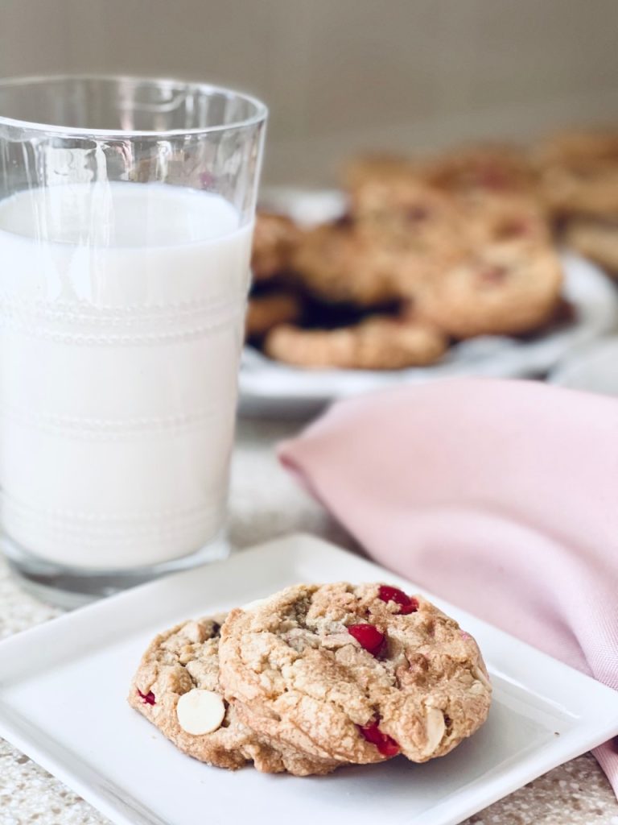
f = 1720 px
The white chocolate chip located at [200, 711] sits 0.43 m from the camera.
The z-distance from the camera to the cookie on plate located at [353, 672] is 0.43 m.
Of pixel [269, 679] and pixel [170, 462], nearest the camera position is pixel [269, 679].
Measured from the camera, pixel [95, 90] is 0.55 m away.
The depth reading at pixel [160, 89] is 0.55 m.
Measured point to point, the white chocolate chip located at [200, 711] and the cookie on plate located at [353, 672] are 0.04 m apart.
